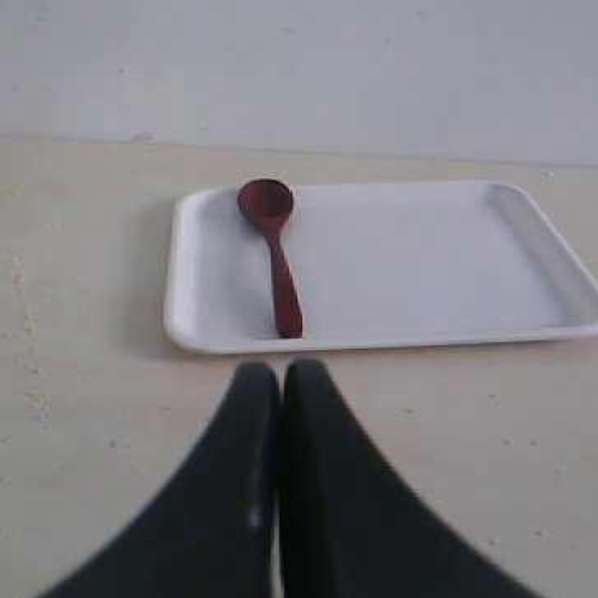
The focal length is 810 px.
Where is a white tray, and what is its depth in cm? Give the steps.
Location: (430, 261)
Endpoints: (169, 273), (578, 259)
Size in pixels = sqrt((578 - 169)**2 + (273 - 259)**2) = 409 px
Physical size ~ 26.3 cm
Distance = focal length * physical size / size in pixels = 810 * 26.3 / 409 = 52.1 cm
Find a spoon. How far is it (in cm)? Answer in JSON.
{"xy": [265, 199], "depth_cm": 59.5}
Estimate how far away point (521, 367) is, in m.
0.450
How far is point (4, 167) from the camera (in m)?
0.674
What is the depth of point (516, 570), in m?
0.337
